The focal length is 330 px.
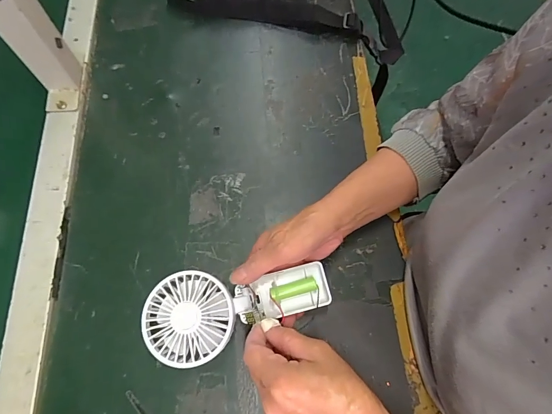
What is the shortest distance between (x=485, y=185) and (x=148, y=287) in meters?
0.344

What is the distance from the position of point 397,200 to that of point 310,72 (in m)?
0.230

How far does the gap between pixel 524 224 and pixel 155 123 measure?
1.373ft

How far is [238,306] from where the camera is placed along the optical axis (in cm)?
33.9

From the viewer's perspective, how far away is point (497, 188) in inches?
10.16

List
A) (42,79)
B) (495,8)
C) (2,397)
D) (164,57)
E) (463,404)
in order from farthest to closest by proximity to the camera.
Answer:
(495,8)
(164,57)
(42,79)
(2,397)
(463,404)

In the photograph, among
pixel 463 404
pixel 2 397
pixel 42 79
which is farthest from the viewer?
pixel 42 79

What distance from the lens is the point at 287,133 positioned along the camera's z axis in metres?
0.446

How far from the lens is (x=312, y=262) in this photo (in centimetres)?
35.4

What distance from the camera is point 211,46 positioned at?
49.5 cm

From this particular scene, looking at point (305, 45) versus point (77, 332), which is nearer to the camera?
point (77, 332)

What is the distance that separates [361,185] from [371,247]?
0.091 m

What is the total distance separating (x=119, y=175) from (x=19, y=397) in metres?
0.251

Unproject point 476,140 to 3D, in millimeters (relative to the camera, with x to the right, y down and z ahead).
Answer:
(189, -63, 315)

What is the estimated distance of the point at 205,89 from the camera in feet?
1.532

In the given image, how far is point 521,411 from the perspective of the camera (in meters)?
0.218

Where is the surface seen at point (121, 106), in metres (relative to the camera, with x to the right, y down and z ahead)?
(-0.210, -0.137, 0.456)

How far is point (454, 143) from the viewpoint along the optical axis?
1.109 ft

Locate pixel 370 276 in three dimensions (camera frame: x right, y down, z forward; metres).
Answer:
(0.108, 0.080, 0.381)

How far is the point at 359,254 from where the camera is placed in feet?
1.278

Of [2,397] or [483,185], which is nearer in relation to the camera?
[483,185]

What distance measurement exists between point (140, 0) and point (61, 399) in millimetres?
542

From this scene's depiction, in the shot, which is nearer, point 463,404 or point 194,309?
point 463,404
